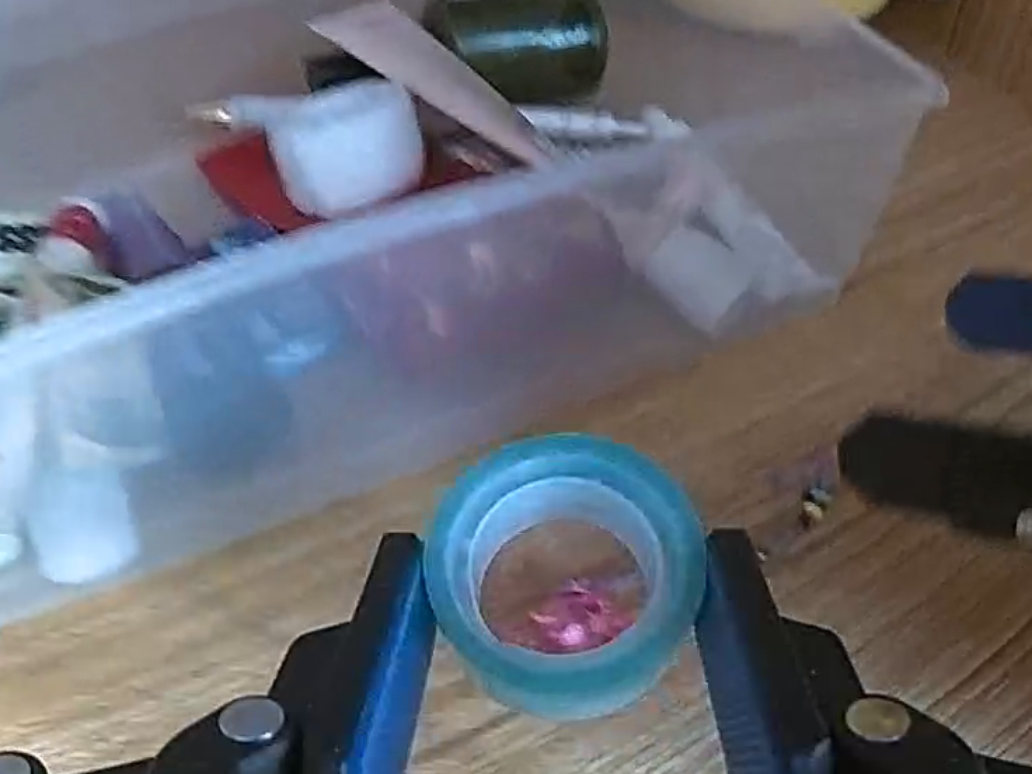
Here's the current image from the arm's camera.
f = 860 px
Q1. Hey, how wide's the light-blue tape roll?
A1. ~1.5 inches

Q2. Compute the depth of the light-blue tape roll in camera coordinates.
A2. ~4.8 inches

